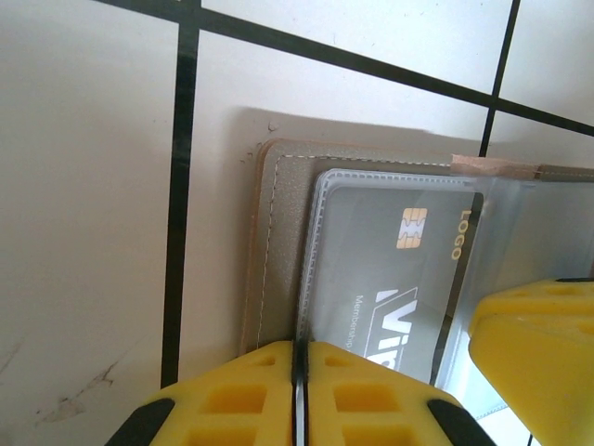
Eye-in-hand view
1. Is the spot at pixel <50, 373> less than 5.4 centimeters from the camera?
No.
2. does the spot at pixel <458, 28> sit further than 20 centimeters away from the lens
No.
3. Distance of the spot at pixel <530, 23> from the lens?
Roughly 12.0 centimeters.
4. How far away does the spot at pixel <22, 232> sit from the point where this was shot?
Roughly 6.5 centimeters.
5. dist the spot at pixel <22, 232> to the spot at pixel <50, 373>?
Roughly 2.9 centimeters.
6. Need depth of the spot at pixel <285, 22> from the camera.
Roughly 7.9 centimeters.
